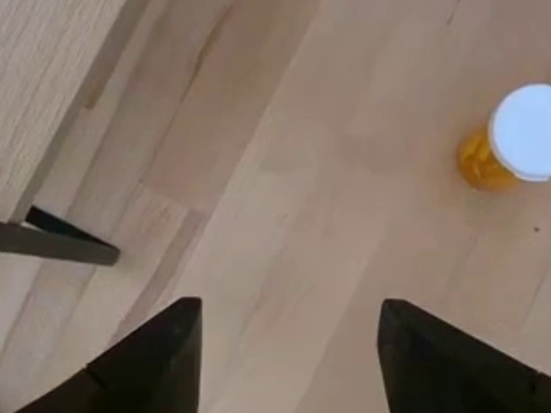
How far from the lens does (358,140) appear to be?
1.114 feet

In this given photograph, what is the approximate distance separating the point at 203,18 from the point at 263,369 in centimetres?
20.7

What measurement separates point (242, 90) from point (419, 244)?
0.14 metres

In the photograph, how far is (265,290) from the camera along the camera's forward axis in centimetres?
32.6

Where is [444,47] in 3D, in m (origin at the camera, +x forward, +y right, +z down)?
(0.348, 0.098, -0.092)

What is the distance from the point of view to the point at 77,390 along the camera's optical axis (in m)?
0.07

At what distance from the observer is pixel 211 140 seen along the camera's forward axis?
337 mm

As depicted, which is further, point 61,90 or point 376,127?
point 376,127

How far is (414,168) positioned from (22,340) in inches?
9.61

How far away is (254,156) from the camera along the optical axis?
1.104 ft

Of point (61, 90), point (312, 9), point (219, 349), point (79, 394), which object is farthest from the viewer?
point (312, 9)

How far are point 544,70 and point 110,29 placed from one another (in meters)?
0.26

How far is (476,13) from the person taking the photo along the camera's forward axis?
352 mm

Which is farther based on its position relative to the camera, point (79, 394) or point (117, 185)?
point (117, 185)

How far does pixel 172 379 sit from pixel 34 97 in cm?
14.2

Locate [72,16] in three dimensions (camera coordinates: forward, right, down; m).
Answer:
(0.195, -0.069, -0.064)

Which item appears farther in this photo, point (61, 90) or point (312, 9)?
point (312, 9)

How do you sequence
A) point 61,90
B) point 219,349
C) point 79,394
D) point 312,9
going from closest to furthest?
1. point 79,394
2. point 61,90
3. point 219,349
4. point 312,9

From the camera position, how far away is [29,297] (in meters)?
0.32

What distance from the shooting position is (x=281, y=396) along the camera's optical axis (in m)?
0.32

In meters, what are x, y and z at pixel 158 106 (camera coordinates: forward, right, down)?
(0.339, -0.069, -0.058)

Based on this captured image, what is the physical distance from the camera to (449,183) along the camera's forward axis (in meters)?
0.34

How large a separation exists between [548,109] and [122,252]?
230mm
